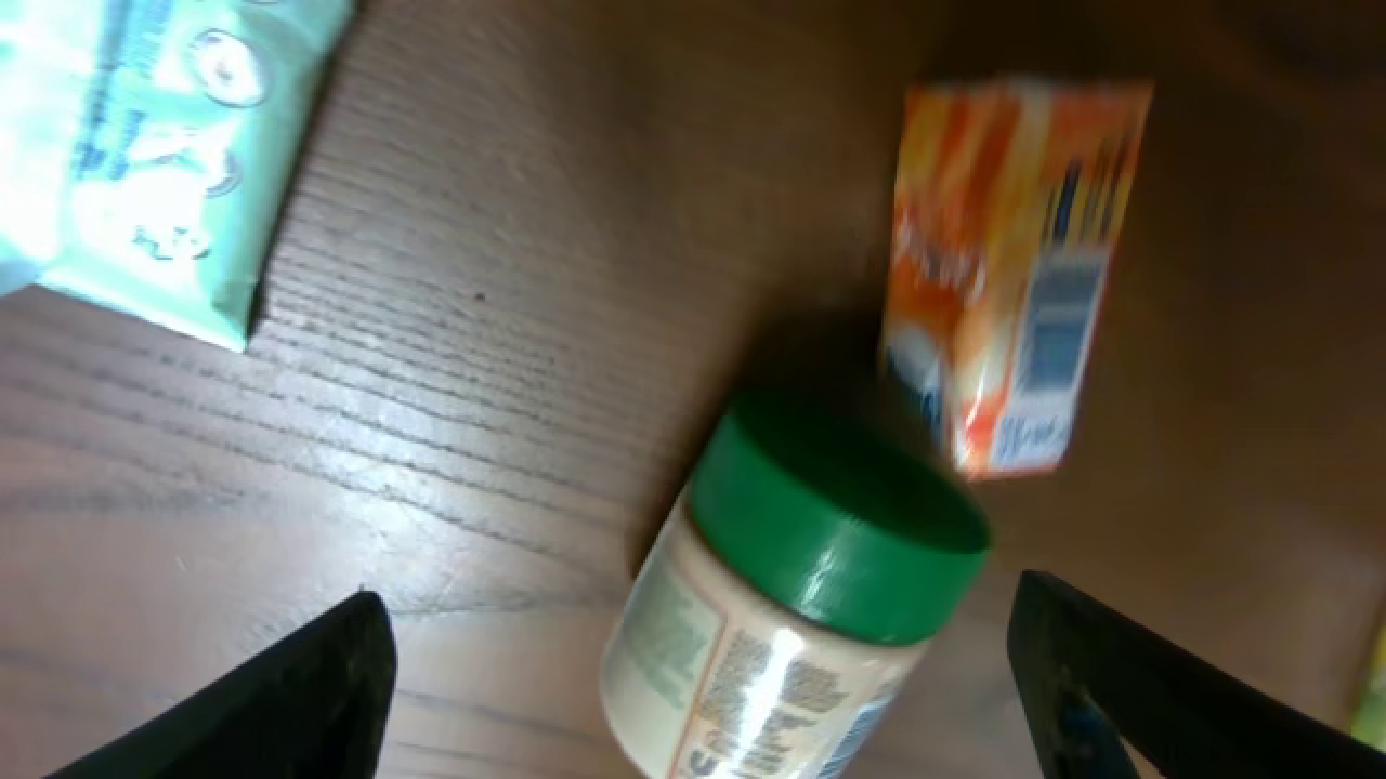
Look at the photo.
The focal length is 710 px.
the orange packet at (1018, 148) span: 7.4cm.
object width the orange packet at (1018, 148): 4.7cm.
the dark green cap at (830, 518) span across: 6.1cm.
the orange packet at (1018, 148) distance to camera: 12.0cm.
